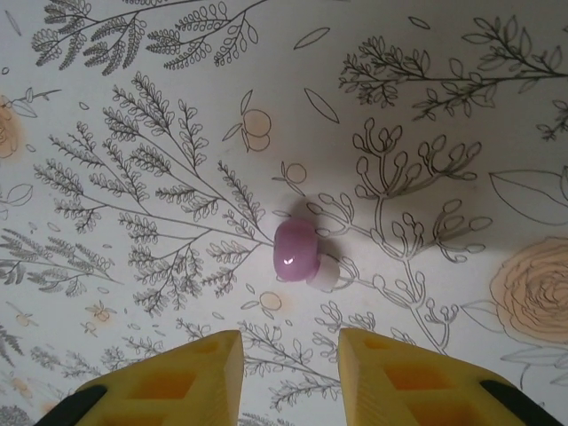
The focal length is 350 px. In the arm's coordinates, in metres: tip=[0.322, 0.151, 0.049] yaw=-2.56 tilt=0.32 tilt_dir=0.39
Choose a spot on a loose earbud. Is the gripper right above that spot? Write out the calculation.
Loose earbud: at (297, 249)
Spot straight below the gripper: (316, 284)
Offset right in the picture ≈ -0.005 m
Offset up in the picture ≈ 0.016 m
Picture right, in the arm's axes = (cos(yaw), sin(yaw)) = (cos(-2.56), sin(-2.56)) = (-0.836, -0.549)
Picture up, in the arm's axes = (-sin(yaw), cos(yaw)) = (0.549, -0.836)
Move = offset right * picture right + offset up * picture up = -0.005 * (-0.836, -0.549) + 0.016 * (0.549, -0.836) = (0.013, -0.011) m
Target = tip + move = (0.322, 0.151) + (0.013, -0.011) = (0.335, 0.140) m
Distance to move = sqrt(0.013^2 + (-0.011)^2) = 0.017 m
Lined up (within 0.02 m)? 0.017 < 0.02, so yes
